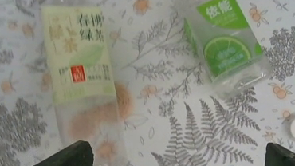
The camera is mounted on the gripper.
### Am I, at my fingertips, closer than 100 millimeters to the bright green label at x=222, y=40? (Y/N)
N

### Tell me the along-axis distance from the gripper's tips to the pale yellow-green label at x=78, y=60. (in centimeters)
Around 14.7 centimeters to go.

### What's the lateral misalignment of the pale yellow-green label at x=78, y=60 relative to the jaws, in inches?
3.8 inches left, more or less.

